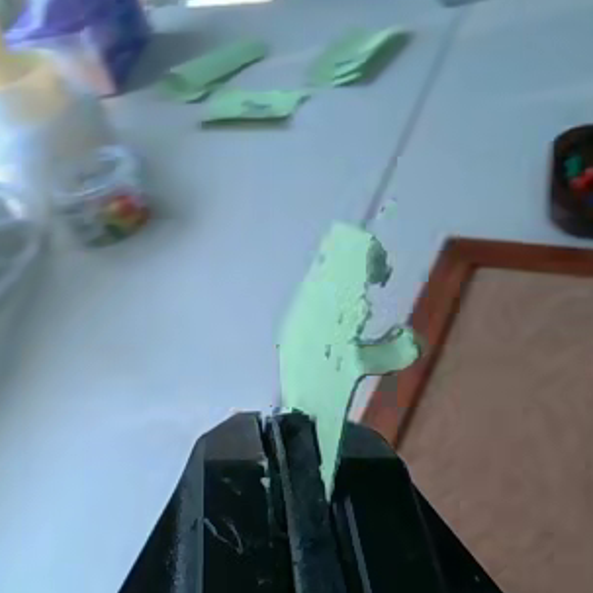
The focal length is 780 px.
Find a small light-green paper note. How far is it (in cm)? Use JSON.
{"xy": [341, 273], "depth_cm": 9.1}
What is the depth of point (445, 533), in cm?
7.1
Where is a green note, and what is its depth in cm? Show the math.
Position in the image: (202, 73)
Edges: (167, 91), (265, 50)
Span in the image = √((265 - 167)² + (91 - 50)²) = 106 px
Actual span ≈ 8.7 cm
Distance from the camera = focal length × actual span / span in the image = 780 × 8.7 / 106 = 64.0 cm
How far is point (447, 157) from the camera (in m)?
0.461
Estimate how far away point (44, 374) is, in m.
0.425
